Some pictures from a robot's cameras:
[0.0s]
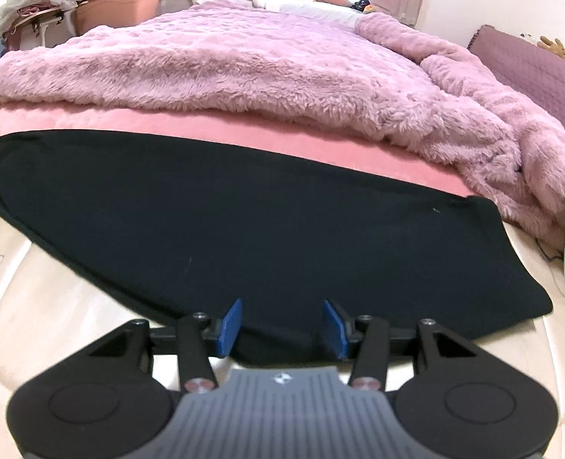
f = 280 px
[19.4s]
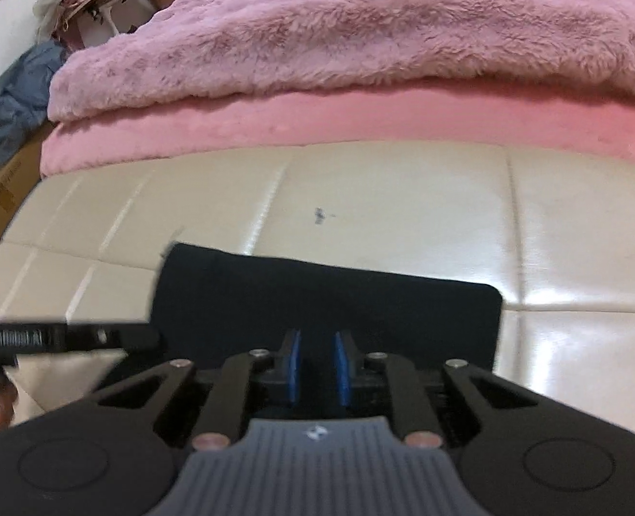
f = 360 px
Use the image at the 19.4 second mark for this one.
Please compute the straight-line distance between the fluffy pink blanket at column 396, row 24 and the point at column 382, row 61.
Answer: About 0.042 m apart.
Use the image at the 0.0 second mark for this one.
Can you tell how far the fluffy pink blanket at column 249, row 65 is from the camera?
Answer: It's roughly 0.355 m from the lens.
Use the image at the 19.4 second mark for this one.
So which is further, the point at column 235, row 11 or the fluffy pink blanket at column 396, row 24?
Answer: Farther: the point at column 235, row 11
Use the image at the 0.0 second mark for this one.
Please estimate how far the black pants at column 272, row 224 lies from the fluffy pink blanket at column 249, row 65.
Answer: They're about 0.254 m apart.
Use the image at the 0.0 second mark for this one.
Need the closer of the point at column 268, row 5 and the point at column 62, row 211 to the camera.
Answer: It looks like the point at column 62, row 211 is nearer.
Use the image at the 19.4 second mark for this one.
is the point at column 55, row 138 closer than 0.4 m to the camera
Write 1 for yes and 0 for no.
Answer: 0
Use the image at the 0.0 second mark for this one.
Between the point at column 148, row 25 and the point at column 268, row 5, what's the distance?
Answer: About 1.064 m apart.
